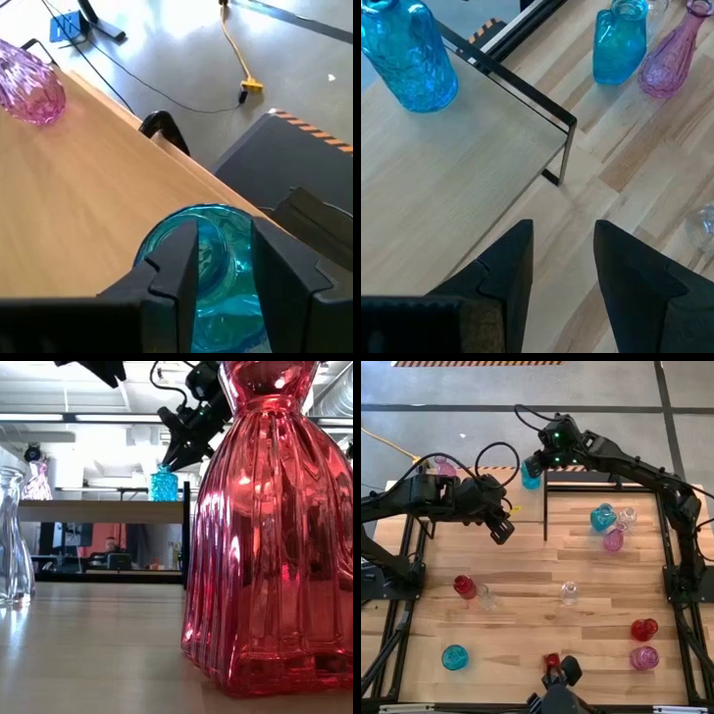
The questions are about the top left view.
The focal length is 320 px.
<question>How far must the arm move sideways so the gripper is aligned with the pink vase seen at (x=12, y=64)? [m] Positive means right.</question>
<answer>-0.18</answer>
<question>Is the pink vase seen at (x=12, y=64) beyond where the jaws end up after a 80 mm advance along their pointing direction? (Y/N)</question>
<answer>Y</answer>
